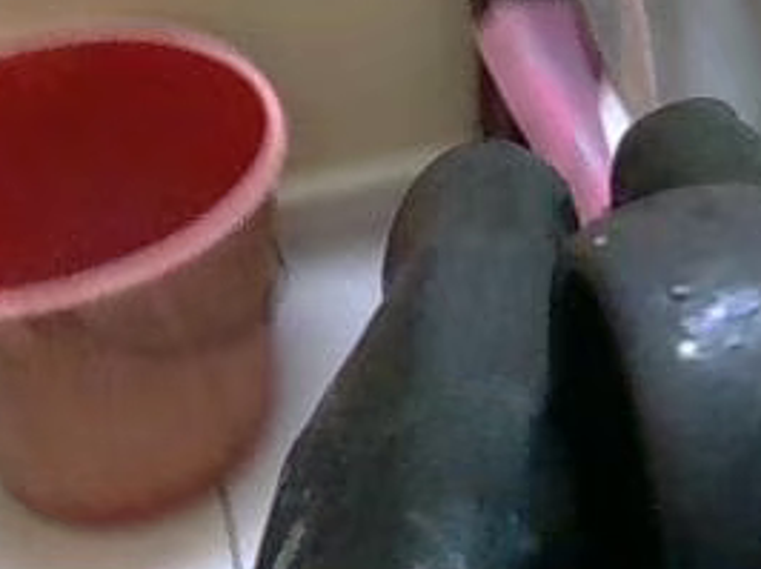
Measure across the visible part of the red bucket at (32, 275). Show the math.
Actual size ≈ 32.5 cm
Endpoints: (32, 41), (32, 504)
Size in pixels = 504 - 41 = 463 px
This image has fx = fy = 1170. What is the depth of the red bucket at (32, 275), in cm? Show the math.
Distance from the camera = focal length × actual size / size in pixels = 1170 × 32.5 / 463 = 82.1 cm
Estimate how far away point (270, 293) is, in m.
0.82
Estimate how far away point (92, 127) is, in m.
0.85
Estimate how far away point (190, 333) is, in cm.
74.0
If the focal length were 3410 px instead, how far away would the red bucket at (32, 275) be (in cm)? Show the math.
Distance from the camera = focal length × actual size / size in pixels = 3410 × 32.5 / 463 = 239.4 cm
